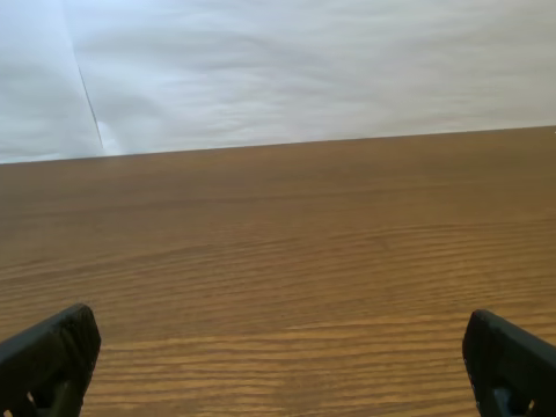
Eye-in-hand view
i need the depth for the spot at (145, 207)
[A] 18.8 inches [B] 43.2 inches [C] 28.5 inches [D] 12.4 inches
[A]
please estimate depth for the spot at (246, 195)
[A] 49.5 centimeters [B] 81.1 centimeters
[A]
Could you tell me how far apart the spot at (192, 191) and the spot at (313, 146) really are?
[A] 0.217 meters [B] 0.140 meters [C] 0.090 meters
[A]
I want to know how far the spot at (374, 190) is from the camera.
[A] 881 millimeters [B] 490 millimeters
[B]
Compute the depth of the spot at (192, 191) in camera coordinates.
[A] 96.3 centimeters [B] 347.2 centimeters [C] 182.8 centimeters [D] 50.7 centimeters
[D]
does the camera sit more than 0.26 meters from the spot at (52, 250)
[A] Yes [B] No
[A]
